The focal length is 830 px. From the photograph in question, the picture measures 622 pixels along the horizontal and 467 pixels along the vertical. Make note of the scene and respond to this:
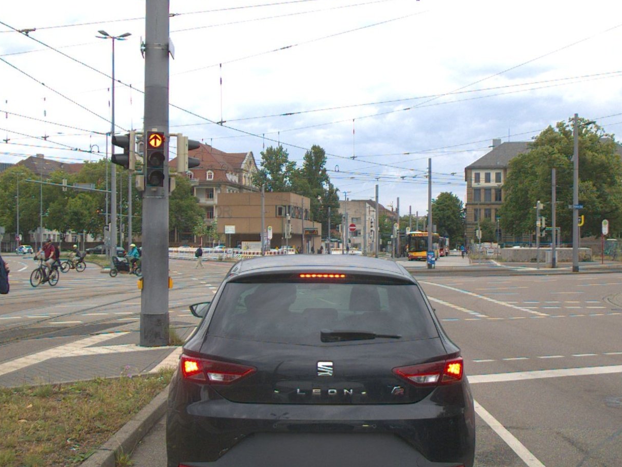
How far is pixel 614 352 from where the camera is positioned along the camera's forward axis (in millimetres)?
13068

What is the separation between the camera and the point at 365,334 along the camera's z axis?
169 inches

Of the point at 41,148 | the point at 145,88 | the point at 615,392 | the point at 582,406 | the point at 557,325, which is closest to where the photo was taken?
the point at 582,406

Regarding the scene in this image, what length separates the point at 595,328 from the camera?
17426mm

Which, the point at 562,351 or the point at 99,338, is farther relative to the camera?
the point at 99,338

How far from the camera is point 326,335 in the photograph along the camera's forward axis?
430 cm

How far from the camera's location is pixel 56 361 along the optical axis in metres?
11.4

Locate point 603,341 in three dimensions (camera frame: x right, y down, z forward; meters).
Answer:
(5.20, 1.83, 14.70)

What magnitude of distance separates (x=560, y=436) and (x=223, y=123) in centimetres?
2236

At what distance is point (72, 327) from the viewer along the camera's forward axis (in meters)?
16.9

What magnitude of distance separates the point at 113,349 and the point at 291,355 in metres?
8.97

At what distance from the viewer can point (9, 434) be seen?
6.30 metres

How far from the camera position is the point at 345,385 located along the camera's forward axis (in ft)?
13.5

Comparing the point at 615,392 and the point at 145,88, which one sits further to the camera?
the point at 145,88

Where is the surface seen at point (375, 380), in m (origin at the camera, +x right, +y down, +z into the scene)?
(0.32, 0.71, 4.18)

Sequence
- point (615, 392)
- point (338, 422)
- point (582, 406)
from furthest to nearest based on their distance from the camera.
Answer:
point (615, 392) > point (582, 406) > point (338, 422)

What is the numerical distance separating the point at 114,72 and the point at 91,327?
3947 centimetres

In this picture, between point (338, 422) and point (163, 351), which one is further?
point (163, 351)

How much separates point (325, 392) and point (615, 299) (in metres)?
24.4

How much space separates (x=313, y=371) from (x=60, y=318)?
644 inches

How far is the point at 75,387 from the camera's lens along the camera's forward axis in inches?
342

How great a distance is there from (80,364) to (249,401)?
24.2ft

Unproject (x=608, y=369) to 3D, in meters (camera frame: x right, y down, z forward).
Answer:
(3.97, 1.73, 11.01)
